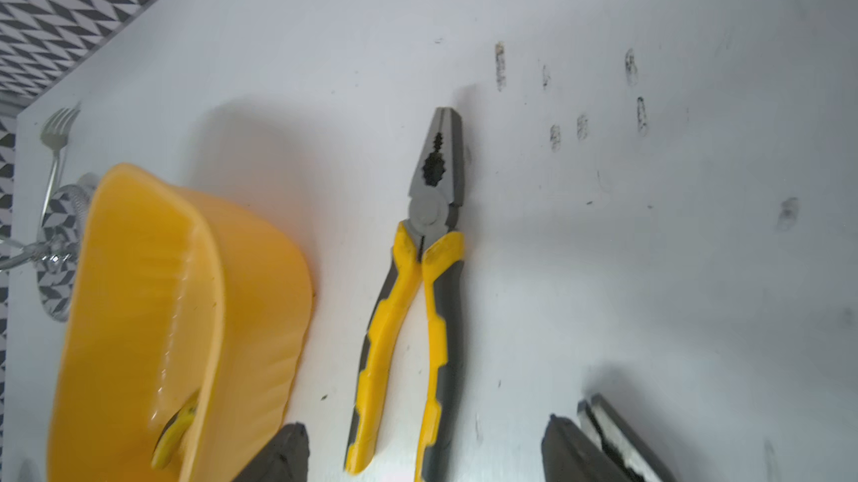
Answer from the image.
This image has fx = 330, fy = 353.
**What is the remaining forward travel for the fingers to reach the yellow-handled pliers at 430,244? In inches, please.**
3.0 in forward.

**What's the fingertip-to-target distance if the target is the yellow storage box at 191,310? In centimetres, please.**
24.7 cm in a straight line.

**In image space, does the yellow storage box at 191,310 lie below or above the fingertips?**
The yellow storage box at 191,310 appears above the fingertips in the photo.

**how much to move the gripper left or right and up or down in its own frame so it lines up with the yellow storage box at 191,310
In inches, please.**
You'd move 6.8 in left and 3.3 in down.

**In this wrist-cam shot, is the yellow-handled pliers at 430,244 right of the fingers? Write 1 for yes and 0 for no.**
1

